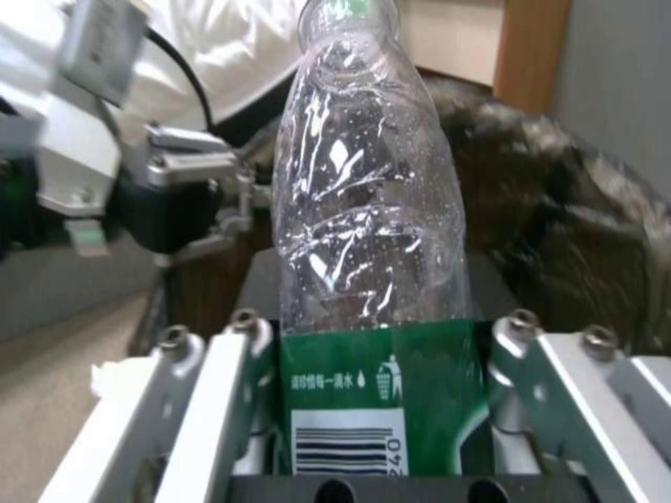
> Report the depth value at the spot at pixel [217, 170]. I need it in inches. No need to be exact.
Roughly 7 in
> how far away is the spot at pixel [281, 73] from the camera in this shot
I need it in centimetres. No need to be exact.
Roughly 81 cm
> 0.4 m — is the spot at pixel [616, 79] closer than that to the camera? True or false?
False
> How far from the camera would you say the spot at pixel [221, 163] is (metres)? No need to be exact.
Roughly 0.19 m
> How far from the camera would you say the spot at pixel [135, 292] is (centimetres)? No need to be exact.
Roughly 85 cm
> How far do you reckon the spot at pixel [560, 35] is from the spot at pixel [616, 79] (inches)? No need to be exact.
Roughly 6 in
